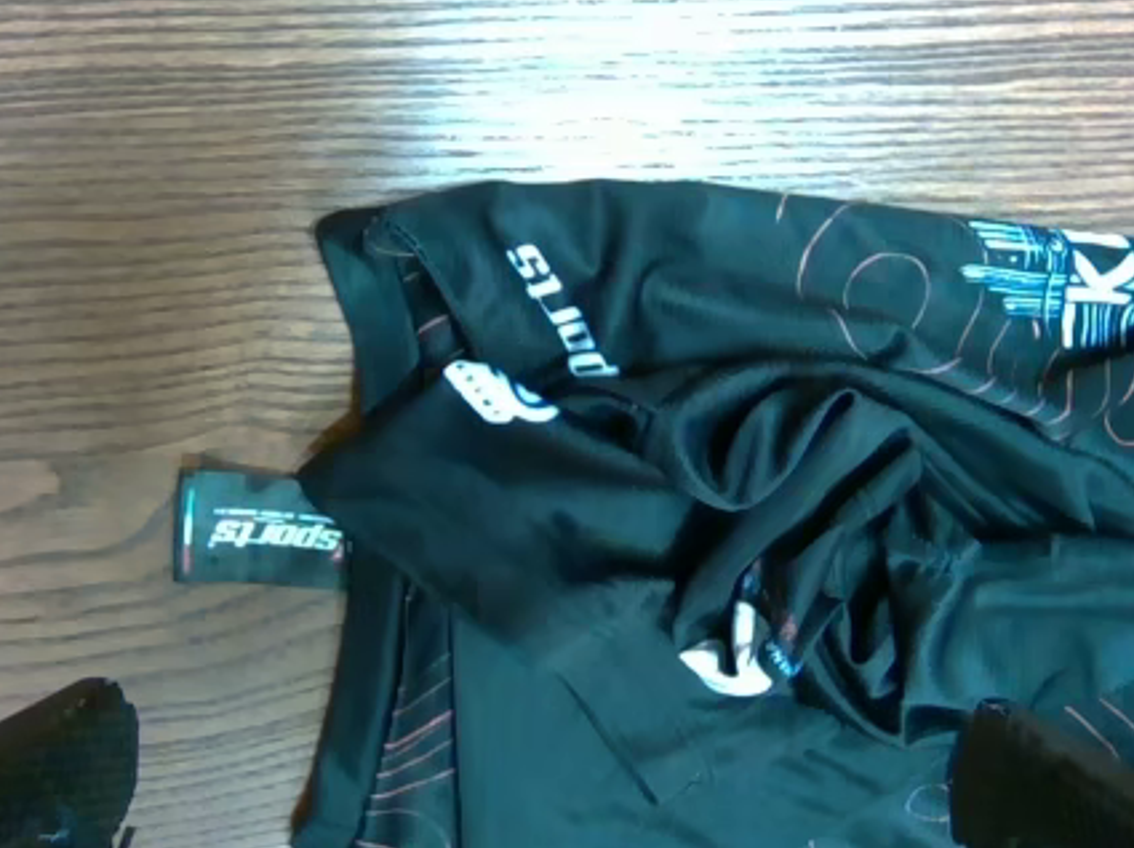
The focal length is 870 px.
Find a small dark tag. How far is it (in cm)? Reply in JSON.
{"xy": [254, 537], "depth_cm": 22.4}
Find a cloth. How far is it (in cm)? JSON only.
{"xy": [809, 470], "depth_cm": 22.2}
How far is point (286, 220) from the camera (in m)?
0.208
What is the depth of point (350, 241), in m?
0.209
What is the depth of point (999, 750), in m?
0.087
